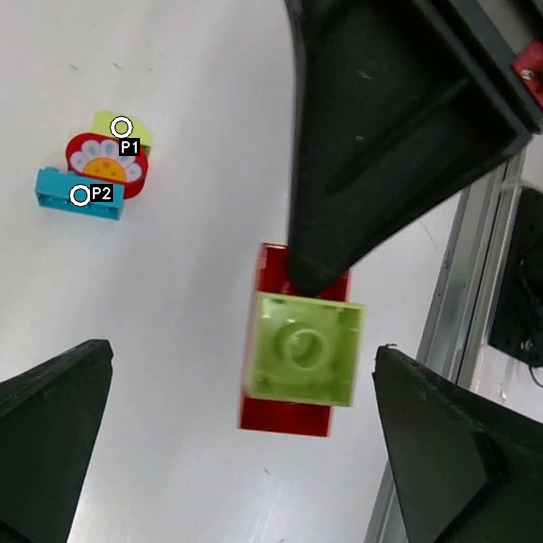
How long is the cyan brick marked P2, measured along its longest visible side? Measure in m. about 0.064 m
